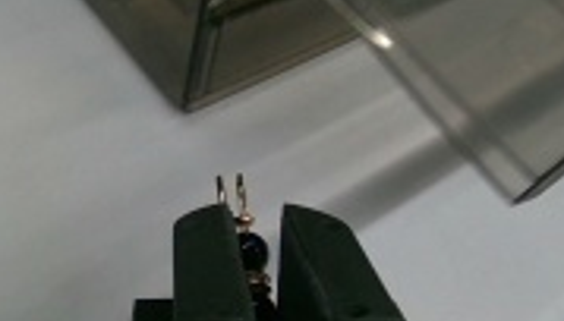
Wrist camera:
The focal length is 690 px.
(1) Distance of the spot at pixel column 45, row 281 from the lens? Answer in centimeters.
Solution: 17 centimeters
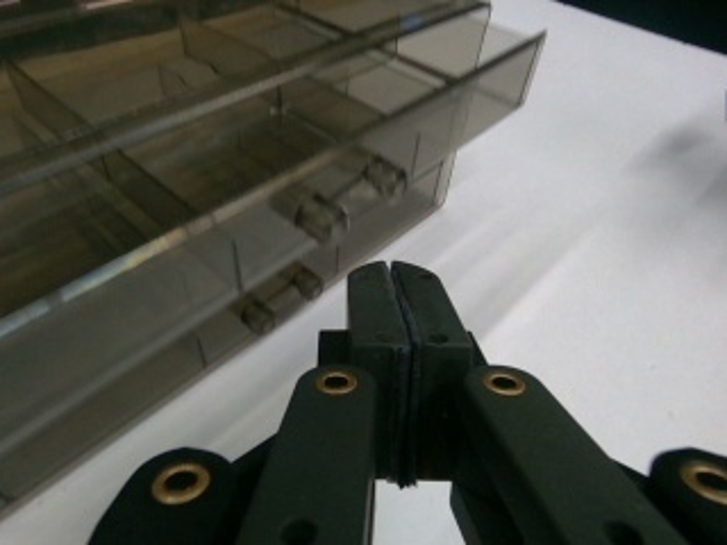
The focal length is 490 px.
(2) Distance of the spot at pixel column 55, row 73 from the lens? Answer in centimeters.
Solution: 21 centimeters
